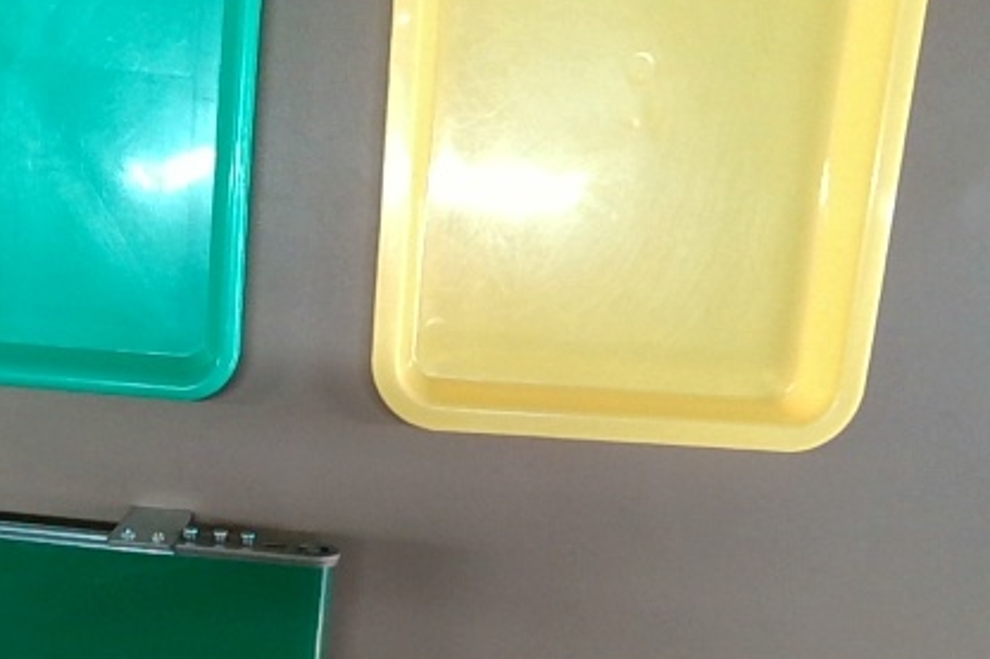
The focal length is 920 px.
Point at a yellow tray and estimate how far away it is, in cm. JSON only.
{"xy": [653, 48], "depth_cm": 48.3}
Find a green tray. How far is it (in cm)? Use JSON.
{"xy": [3, 44], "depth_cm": 47.7}
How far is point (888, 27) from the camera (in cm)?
46.0
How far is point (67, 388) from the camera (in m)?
0.487
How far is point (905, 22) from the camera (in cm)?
45.5
